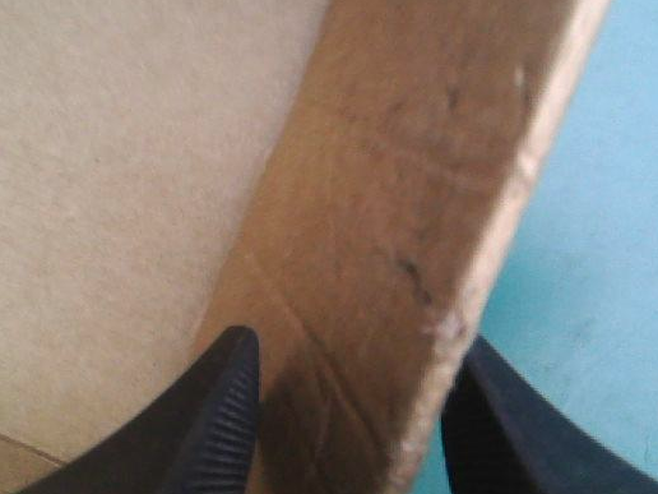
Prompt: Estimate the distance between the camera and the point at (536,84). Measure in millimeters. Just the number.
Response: 79

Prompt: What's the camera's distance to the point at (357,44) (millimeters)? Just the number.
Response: 136

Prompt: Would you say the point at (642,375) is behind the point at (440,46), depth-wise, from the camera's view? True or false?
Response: true

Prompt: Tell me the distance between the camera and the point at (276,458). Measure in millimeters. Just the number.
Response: 119

